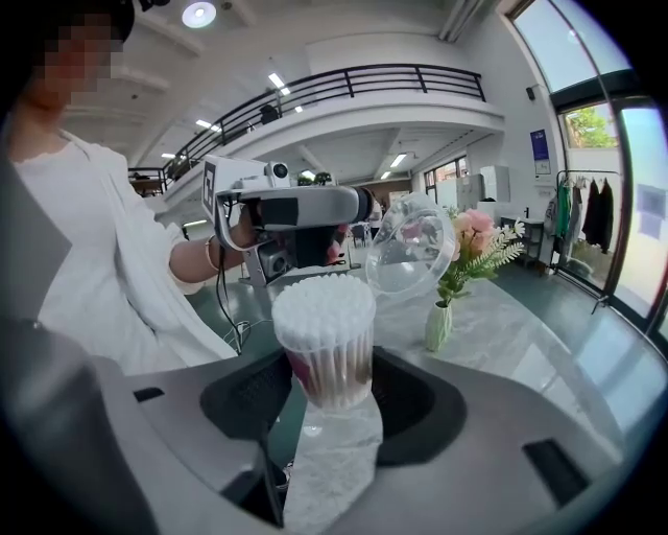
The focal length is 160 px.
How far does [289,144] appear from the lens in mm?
2129

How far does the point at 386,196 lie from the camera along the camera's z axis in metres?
5.231

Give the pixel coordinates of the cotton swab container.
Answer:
(324, 319)

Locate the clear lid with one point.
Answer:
[412, 246]

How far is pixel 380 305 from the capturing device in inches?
21.18

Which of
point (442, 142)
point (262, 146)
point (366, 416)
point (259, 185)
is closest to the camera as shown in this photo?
point (259, 185)

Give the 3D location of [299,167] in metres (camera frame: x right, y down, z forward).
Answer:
(-0.982, -2.975, 3.950)

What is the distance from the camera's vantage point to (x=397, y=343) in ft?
1.224

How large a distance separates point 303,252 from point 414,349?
35.9 cm

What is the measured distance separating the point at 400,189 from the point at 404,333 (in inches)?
241.01

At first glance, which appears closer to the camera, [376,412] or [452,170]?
[376,412]

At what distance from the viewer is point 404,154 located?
308.2cm

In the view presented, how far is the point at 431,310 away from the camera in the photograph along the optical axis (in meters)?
0.305

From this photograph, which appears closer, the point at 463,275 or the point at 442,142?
the point at 463,275

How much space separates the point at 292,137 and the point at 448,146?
4105 mm

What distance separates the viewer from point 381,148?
3.343 meters

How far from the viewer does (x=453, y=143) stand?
2.804m

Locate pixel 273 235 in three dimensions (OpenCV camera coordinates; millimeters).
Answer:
(-67, -42, 170)

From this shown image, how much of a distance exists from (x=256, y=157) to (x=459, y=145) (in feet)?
15.266
